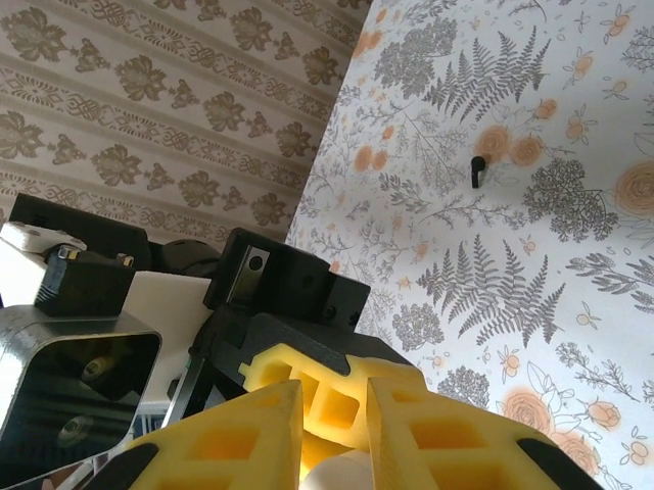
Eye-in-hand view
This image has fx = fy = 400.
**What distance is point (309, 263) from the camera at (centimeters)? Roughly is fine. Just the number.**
16

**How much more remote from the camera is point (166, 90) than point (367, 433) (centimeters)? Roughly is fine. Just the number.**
52

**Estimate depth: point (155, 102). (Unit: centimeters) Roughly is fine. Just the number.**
63

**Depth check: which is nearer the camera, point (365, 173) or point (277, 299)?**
point (277, 299)

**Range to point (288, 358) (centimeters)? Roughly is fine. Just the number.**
12

